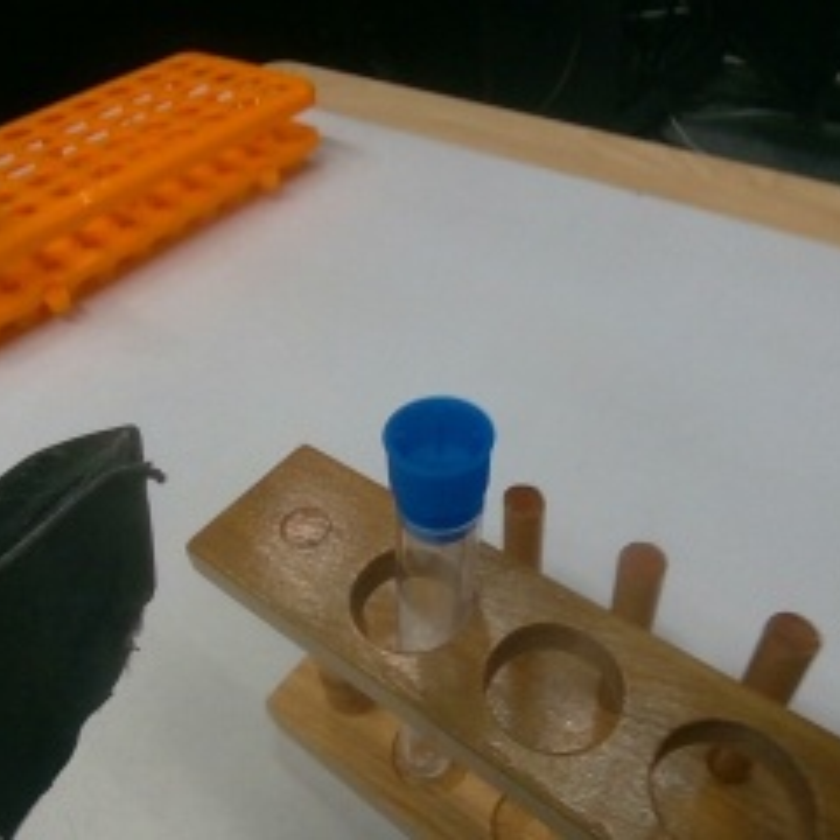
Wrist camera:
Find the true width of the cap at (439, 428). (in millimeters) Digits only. 14
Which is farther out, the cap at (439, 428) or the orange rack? orange rack
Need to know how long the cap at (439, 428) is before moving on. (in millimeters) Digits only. 20
